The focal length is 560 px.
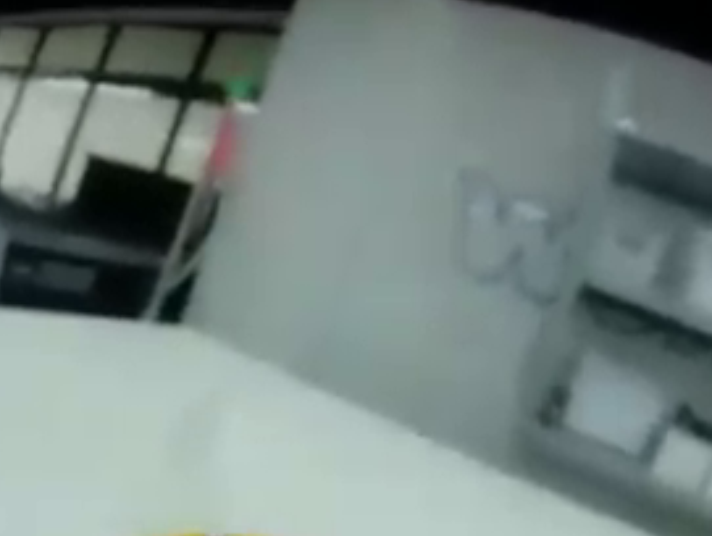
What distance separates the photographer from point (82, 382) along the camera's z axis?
525mm

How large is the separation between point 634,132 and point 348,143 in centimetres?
146.2

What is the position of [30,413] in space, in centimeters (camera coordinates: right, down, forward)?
(-26.5, 12.4, 39.2)

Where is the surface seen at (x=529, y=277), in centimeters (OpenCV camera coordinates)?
(83.7, 3.9, 257.3)

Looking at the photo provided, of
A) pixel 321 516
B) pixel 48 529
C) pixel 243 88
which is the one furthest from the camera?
pixel 243 88

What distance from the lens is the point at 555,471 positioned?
2.06 m

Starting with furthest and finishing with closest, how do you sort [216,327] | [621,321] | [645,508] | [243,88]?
[243,88]
[216,327]
[621,321]
[645,508]

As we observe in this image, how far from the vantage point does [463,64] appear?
2746 millimetres

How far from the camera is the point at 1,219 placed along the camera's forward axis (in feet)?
6.03

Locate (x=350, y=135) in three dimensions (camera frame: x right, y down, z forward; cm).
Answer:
(-0.9, -67.8, 281.9)

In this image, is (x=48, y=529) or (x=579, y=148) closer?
(x=48, y=529)

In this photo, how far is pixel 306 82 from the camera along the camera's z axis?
2.88m

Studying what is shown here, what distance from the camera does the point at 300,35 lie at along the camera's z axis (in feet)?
9.55

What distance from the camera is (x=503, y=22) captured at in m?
2.72

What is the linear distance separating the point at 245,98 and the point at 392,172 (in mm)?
1460

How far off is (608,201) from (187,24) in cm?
319.4

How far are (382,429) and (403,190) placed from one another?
2.01 meters

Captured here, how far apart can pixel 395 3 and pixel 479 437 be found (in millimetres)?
2257

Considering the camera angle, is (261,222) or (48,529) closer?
(48,529)

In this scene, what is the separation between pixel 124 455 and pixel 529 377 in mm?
2320

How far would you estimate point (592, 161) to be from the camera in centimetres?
255.5

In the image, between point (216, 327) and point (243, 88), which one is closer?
point (216, 327)

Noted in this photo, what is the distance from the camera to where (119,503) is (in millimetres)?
332
